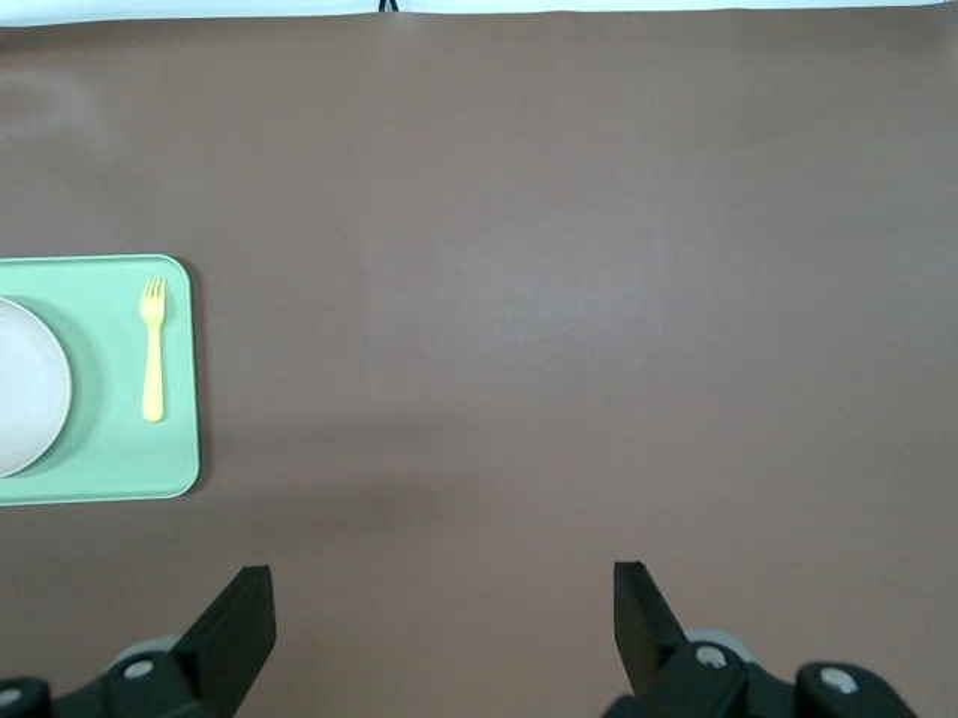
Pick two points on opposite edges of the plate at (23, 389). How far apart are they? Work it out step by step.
Physical size ≈ 15.6 cm
Opposite edges: (35, 316), (35, 459)
Apparent size = 459 − 316 = 143 px
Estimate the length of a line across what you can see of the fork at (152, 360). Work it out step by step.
Physical size ≈ 15.8 cm
Opposite edges: (152, 277), (152, 422)
Apparent size = 422 − 277 = 145 px
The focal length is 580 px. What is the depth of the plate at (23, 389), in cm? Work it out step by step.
Distance = focal length × physical size / apparent size = 580 × 15.6 / 143 = 63.3 cm
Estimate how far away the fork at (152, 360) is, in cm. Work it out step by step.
Distance = focal length × physical size / apparent size = 580 × 15.8 / 145 = 63.2 cm
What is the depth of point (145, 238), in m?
0.625
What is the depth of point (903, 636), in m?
0.663
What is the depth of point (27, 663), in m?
0.635
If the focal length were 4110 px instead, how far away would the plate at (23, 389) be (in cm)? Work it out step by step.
Distance = focal length × physical size / apparent size = 4110 × 15.6 / 143 = 448.4 cm
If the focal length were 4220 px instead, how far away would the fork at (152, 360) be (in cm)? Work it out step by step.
Distance = focal length × physical size / apparent size = 4220 × 15.8 / 145 = 459.8 cm
